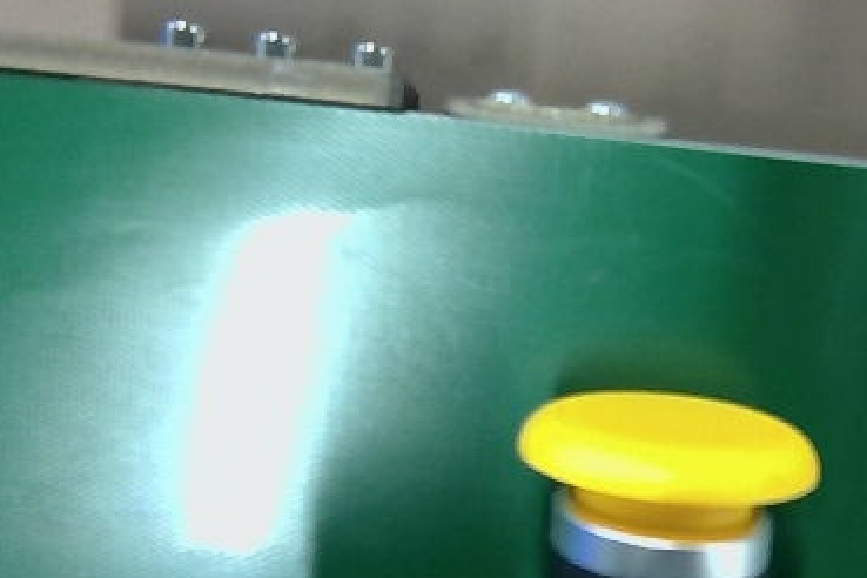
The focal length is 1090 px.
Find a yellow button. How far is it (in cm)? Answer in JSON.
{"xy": [661, 464], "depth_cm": 14.8}
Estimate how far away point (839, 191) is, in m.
0.163
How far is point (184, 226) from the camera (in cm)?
16.4
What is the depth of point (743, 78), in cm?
22.7
